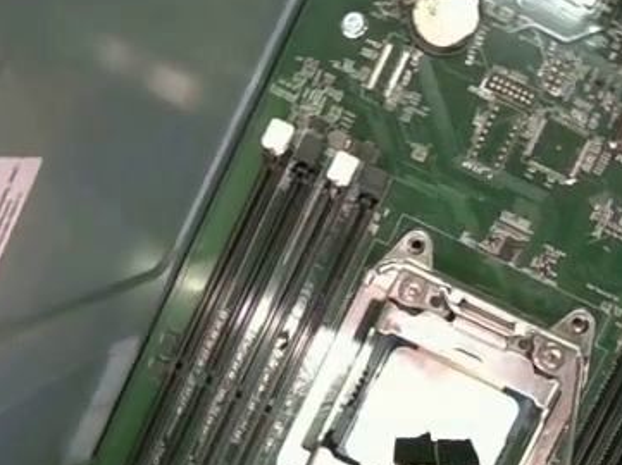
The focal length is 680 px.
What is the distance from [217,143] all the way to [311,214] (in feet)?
0.114

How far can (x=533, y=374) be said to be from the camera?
0.202 metres

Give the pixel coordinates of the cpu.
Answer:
[422,410]

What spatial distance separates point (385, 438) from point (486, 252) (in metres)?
0.065

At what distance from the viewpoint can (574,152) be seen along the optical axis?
0.201 m

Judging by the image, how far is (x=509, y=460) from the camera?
8.22 inches

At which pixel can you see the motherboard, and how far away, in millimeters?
(569,147), 201 millimeters

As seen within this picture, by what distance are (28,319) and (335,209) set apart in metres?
0.095

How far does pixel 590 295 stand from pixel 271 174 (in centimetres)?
10.5

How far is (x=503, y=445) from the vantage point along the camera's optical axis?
206 millimetres

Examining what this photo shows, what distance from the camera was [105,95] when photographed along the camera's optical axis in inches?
4.99

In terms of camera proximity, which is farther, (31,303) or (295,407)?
(295,407)

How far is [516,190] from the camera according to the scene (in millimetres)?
204

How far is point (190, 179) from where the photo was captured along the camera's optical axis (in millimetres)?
198

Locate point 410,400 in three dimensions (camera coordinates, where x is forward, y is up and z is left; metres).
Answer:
(0.208, -0.051, -0.031)

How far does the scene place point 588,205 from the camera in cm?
20.2

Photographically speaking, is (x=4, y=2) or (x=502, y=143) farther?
(x=502, y=143)

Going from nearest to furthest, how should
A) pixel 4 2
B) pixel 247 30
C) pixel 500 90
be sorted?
pixel 4 2
pixel 247 30
pixel 500 90

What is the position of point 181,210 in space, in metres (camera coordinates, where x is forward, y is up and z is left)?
(0.205, 0.006, 0.037)
